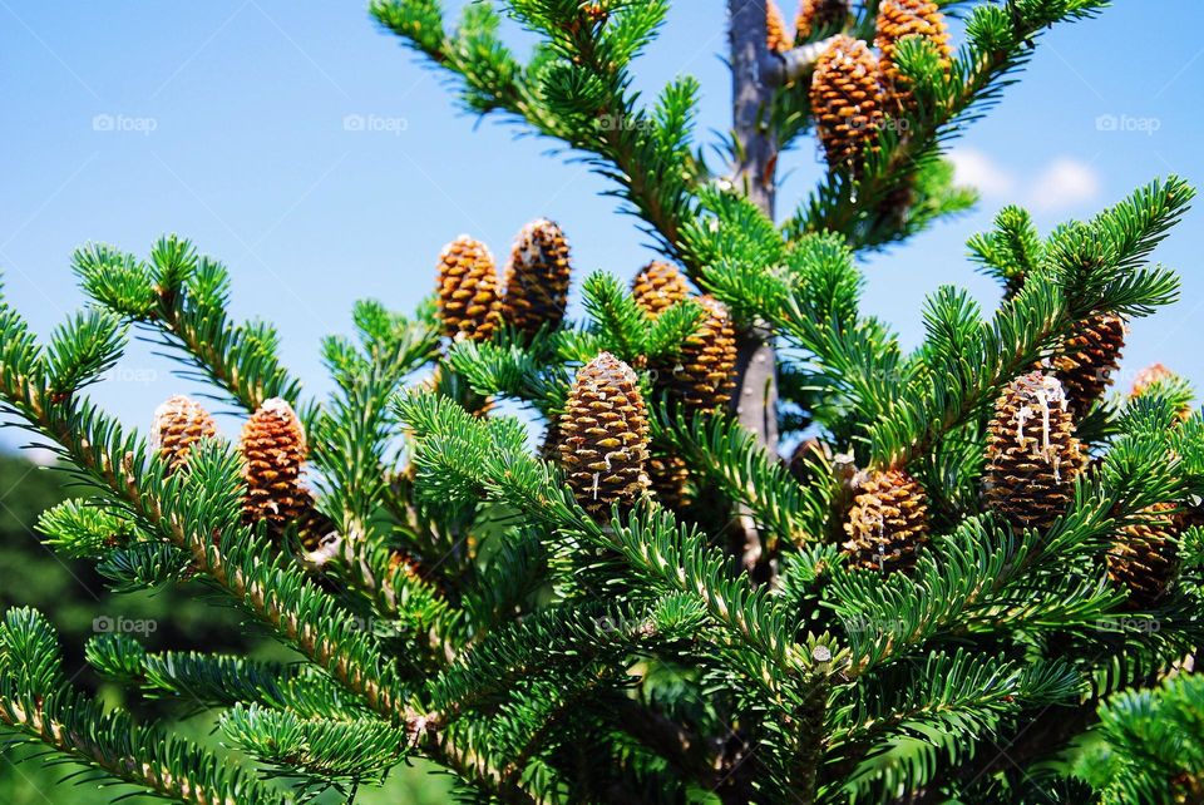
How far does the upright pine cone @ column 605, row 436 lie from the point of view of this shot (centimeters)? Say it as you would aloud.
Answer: seventy-seven centimetres
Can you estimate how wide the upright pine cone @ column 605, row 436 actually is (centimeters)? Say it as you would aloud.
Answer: five centimetres
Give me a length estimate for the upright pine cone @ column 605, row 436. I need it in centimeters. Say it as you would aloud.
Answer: eight centimetres
